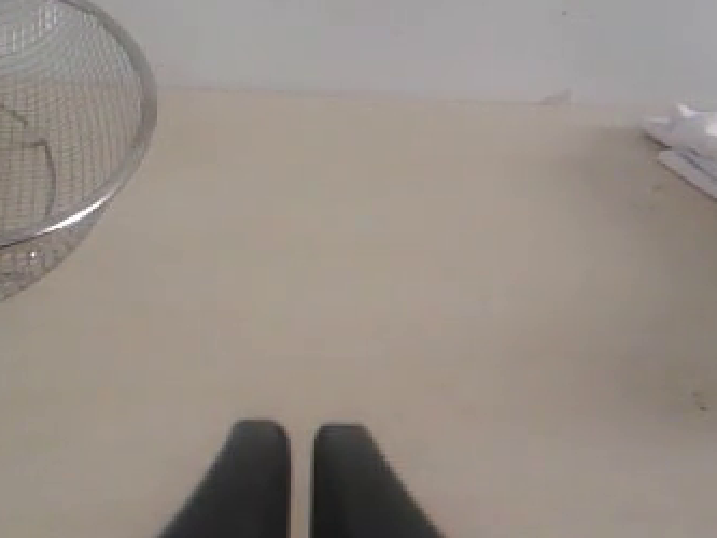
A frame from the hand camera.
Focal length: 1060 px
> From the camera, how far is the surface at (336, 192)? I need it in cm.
61.1 cm.
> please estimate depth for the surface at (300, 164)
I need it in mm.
634 mm.
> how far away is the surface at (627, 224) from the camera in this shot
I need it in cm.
62.7 cm.
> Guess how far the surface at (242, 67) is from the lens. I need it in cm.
70.7 cm.
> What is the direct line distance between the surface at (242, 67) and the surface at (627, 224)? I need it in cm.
27.1 cm.
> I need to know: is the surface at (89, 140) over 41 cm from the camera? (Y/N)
Y.
